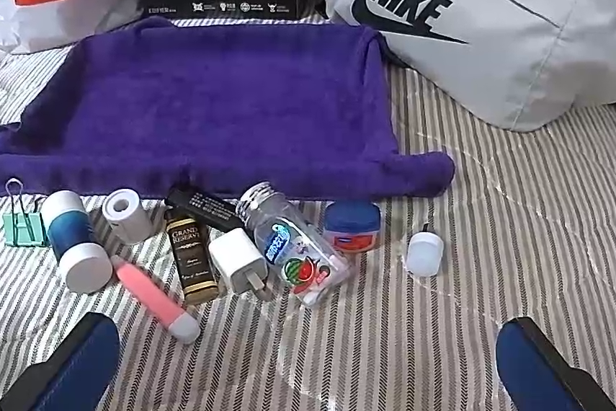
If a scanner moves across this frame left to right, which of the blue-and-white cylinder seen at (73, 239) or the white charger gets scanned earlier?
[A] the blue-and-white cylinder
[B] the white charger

A

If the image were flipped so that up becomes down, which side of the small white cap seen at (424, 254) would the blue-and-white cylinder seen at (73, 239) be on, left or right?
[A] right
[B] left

B

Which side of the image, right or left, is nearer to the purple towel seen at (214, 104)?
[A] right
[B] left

B

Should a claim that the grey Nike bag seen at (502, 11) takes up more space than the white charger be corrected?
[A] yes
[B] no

B

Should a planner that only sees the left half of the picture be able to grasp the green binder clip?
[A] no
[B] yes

B

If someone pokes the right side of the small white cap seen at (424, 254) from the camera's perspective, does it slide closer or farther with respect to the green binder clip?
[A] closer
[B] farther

A

